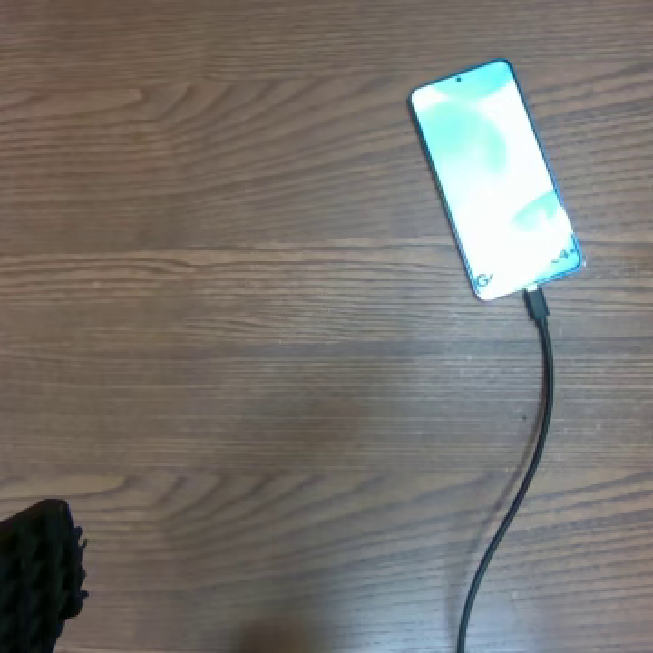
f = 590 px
Question: What is the distance between the camera and the phone near column 519, row 251?
Answer: 399 millimetres

Question: How wide is the phone near column 519, row 251 from the gripper's point of view?
Answer: 75 millimetres

Question: I need the length of the phone near column 519, row 251.
Answer: 156 millimetres

